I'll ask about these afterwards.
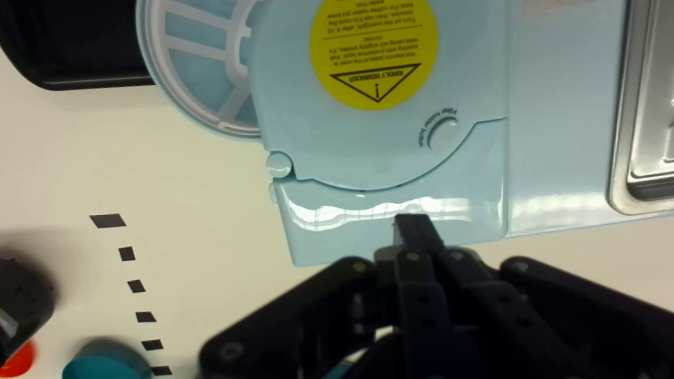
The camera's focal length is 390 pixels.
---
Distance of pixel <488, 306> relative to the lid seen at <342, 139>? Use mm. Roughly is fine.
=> 139
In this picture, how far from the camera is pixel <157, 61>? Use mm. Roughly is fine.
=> 222
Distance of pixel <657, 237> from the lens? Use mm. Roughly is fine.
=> 483
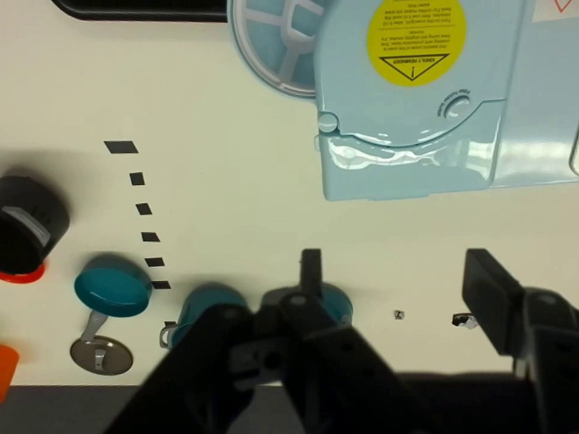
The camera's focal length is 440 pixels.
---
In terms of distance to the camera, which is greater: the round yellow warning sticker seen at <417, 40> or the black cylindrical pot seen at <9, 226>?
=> black cylindrical pot
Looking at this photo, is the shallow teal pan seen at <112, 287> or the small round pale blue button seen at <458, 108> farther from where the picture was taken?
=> shallow teal pan
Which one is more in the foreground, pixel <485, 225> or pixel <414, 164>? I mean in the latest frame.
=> pixel <414, 164>
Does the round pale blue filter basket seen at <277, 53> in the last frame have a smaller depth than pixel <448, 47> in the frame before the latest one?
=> no
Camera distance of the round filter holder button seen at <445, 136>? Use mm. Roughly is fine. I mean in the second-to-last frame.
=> 214
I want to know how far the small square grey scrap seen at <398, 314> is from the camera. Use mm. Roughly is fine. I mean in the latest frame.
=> 766
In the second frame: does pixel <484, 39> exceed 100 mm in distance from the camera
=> yes
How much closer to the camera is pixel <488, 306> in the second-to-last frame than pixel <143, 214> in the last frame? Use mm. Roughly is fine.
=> 564
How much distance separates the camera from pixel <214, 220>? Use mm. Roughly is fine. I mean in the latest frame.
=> 658
